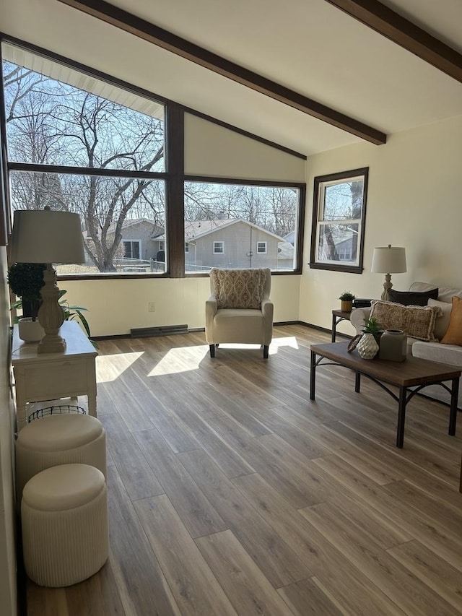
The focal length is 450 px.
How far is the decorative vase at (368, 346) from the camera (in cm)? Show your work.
Endpoints: (367, 332), (367, 359)
Real size ~ 19.2 cm
Size in the image = 359 - 332 = 27 px
Depth = focal length * real size / size in the image = 450 * 19.2 / 27 = 320.0 cm
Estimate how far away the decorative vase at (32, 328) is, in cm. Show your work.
Endpoints: (18, 330), (44, 330)
Real size ~ 16.0 cm
Size in the image = 44 - 18 = 26 px
Depth = focal length * real size / size in the image = 450 * 16.0 / 26 = 276.9 cm
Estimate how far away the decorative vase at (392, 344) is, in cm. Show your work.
Endpoints: (392, 330), (392, 361)
Real size ~ 22.6 cm
Size in the image = 361 - 330 = 31 px
Depth = focal length * real size / size in the image = 450 * 22.6 / 31 = 328.1 cm
